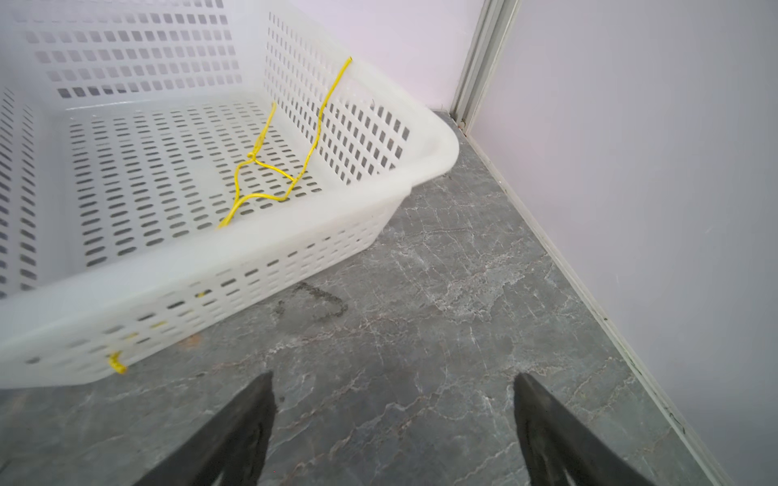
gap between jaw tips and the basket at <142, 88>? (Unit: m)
0.388m
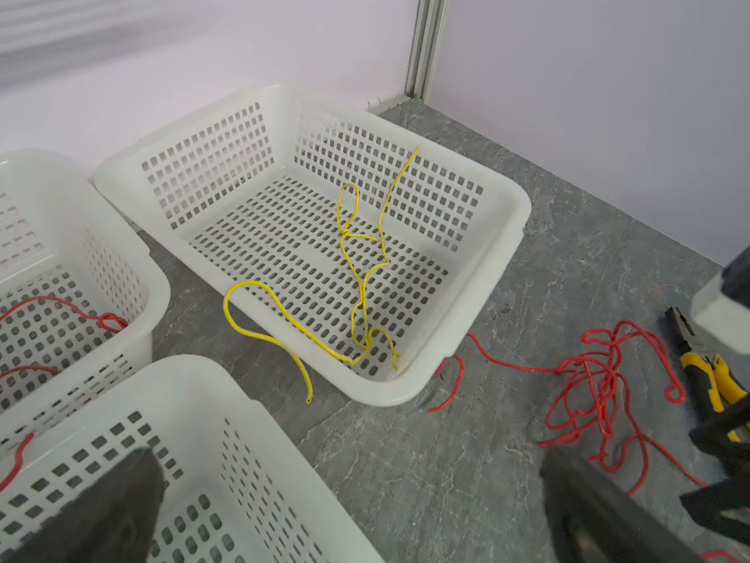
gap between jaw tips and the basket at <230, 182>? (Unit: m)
0.426m
